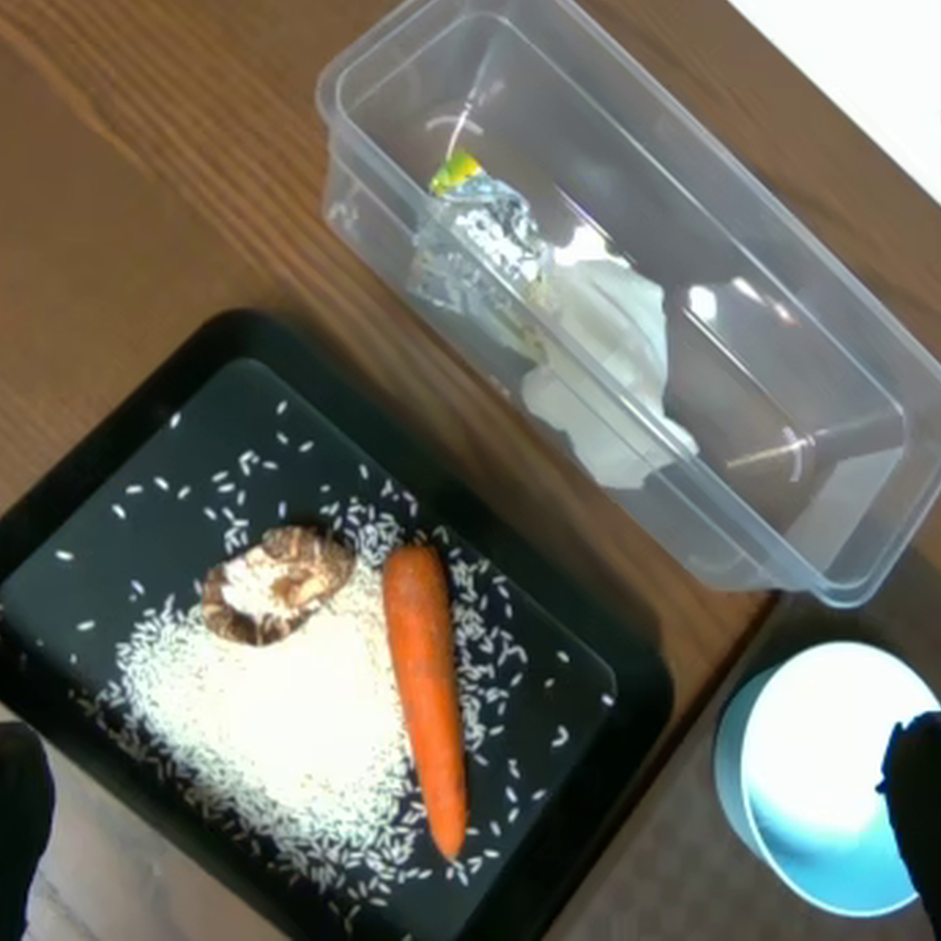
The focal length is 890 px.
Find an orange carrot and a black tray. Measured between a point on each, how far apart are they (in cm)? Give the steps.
Orange carrot: pixel (419, 614), depth ~ 38.8 cm
Black tray: pixel (250, 384), depth ~ 41.8 cm
Offset across the image ~ 13.1 cm
Depth offset = 41.8 - 38.8 = 3.0 cm
Distance = sqrt(offset across the image**2 + depth offset**2) = sqrt(13.1**2 + 3.0**2) = 13.4 cm
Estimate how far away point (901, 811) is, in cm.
9.2
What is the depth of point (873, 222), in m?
0.556
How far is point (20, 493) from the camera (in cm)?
38.3
